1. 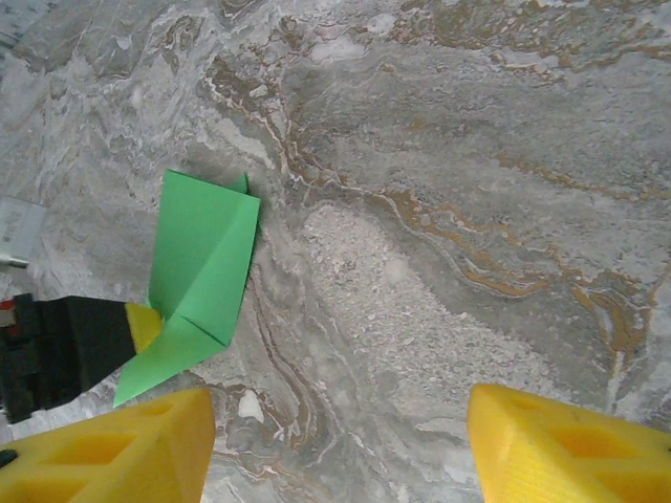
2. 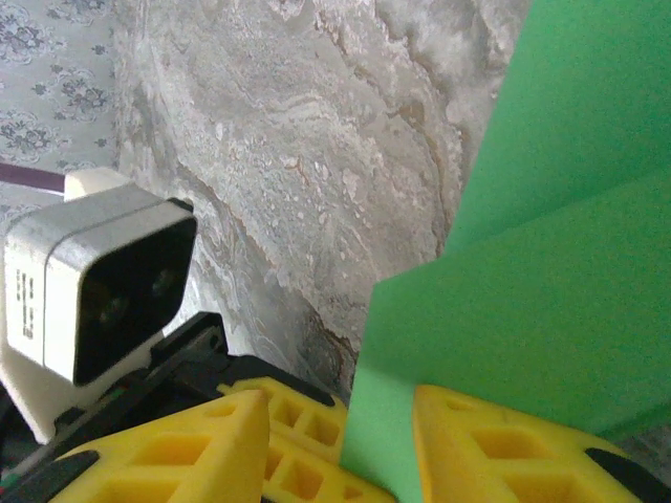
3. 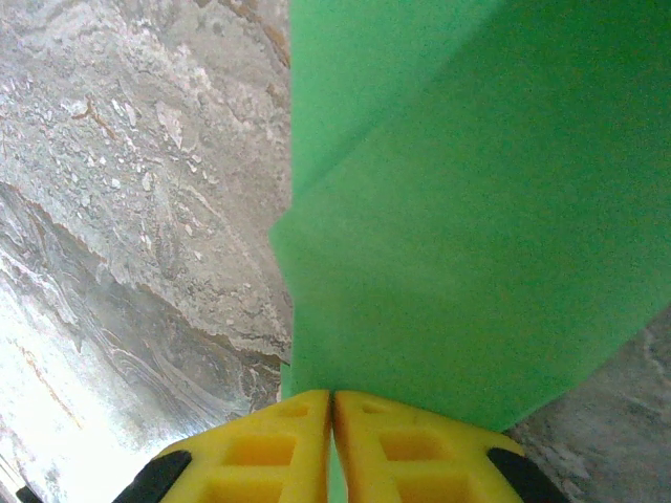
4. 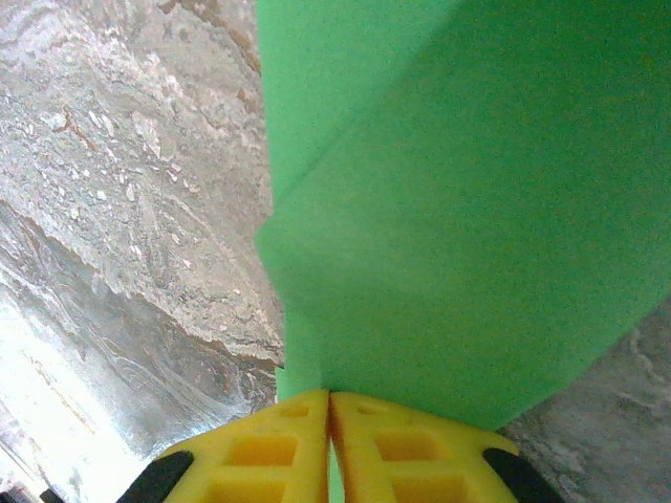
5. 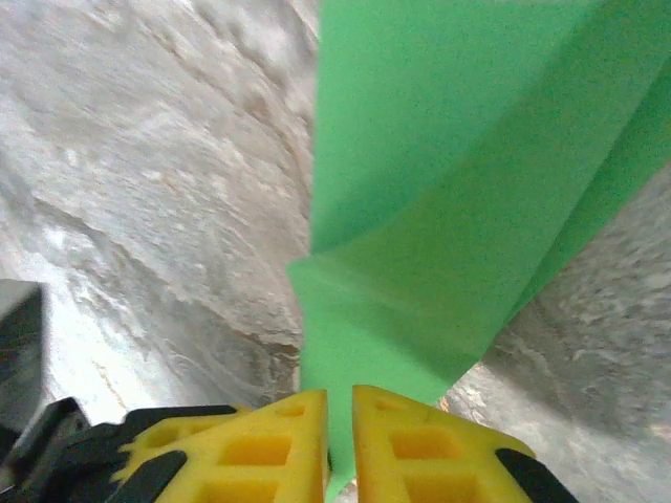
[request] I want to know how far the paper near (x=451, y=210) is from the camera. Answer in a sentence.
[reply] The picture puts the paper near (x=451, y=210) at a depth of 8.0 cm.
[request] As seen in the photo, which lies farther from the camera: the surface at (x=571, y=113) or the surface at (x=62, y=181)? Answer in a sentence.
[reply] Of the surface at (x=571, y=113) and the surface at (x=62, y=181), the camera is farther from the surface at (x=62, y=181).
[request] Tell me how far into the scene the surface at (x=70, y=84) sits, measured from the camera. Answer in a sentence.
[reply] The surface at (x=70, y=84) has a depth from the camera of 19.2 cm.
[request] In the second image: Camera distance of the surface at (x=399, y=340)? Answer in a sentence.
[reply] Seen from the camera, the surface at (x=399, y=340) lies at a depth of 8.9 cm.
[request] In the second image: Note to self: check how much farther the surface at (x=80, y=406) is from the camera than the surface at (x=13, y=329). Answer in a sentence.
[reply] Subtracting the depth of the surface at (x=13, y=329) from that of the surface at (x=80, y=406) gives 3.1 cm.
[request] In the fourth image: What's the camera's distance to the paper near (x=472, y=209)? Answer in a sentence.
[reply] Along the camera's viewing axis, the paper near (x=472, y=209) is 6.0 cm out.
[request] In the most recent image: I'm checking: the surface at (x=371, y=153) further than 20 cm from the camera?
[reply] no
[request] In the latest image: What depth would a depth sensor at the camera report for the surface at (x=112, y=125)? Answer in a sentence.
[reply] Seen from the camera, the surface at (x=112, y=125) lies at a depth of 17.7 cm.
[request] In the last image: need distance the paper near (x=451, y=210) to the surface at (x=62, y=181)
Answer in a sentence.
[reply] The actual distance between the paper near (x=451, y=210) and the surface at (x=62, y=181) is close to 23.8 cm.
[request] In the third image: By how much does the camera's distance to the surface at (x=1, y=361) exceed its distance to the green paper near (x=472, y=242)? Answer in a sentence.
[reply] Seen from the camera, the surface at (x=1, y=361) lies further off than the green paper near (x=472, y=242) by about 21.1 cm.
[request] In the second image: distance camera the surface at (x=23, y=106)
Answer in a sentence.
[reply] The camera sees the surface at (x=23, y=106) at a depth of 49.2 cm.
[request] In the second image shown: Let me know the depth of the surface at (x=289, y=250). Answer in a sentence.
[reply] The camera sees the surface at (x=289, y=250) at a depth of 17.8 cm.
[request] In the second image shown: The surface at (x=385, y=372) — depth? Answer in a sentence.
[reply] The estimated depth of the surface at (x=385, y=372) from the camera is 9.5 cm.
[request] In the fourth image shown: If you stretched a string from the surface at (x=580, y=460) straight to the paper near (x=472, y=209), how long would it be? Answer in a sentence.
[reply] The surface at (x=580, y=460) and the paper near (x=472, y=209) are 4.3 cm apart.
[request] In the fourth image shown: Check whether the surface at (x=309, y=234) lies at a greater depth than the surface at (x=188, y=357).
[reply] no
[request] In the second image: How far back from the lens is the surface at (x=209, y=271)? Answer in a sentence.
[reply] From where the picture was taken, the surface at (x=209, y=271) is about 26.5 cm away.
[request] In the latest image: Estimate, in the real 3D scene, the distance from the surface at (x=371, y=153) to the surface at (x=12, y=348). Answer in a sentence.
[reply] The real-world distance between the surface at (x=371, y=153) and the surface at (x=12, y=348) is approximately 10.4 cm.
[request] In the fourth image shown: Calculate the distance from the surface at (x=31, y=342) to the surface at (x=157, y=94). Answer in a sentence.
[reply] The Euclidean distance from the surface at (x=31, y=342) to the surface at (x=157, y=94) measures 20.6 cm.
